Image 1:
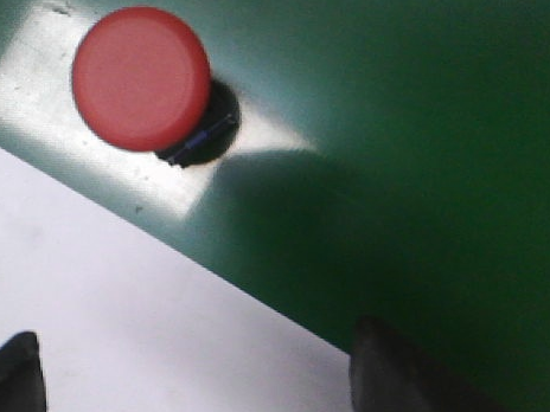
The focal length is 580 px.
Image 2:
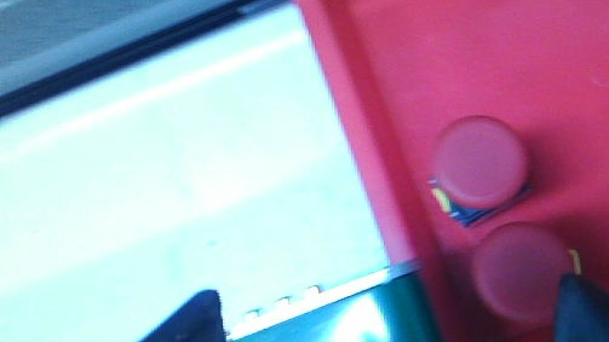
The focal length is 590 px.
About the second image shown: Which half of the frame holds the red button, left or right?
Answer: Right
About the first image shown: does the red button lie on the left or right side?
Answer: Left
